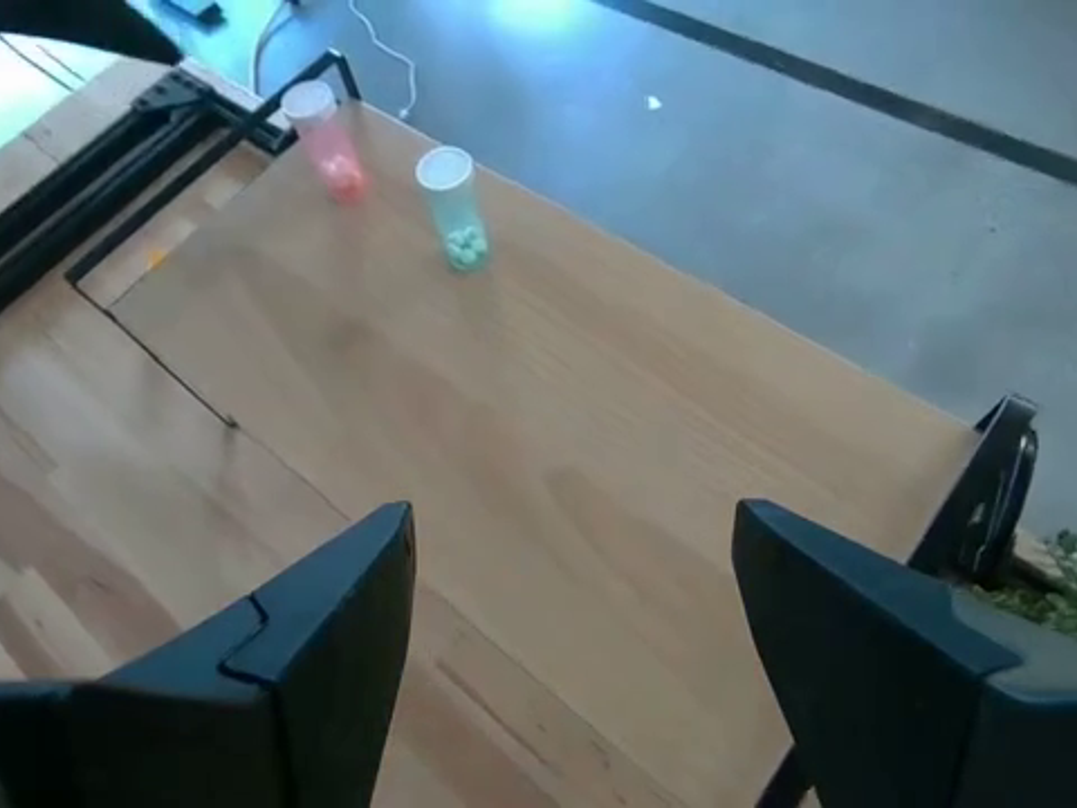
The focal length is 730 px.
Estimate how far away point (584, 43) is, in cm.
192.4
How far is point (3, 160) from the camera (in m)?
0.703
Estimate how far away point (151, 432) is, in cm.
54.3
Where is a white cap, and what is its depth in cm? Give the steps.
Pixel: (445, 167)
Edges: (417, 181), (469, 155)
Span in pixels = sqrt((469 - 417)^2 + (181 - 155)^2) = 58 px
Real span: about 2.7 cm
Depth = focal length * real span / span in pixels = 730 * 2.7 / 58 = 34.0 cm
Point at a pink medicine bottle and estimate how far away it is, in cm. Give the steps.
Pixel: (310, 104)
Edges: (299, 83), (357, 199)
Span in pixels = sqrt((357 - 299)^2 + (199 - 83)^2) = 130 px
Real span: about 7.9 cm
Depth = focal length * real span / span in pixels = 730 * 7.9 / 130 = 44.4 cm
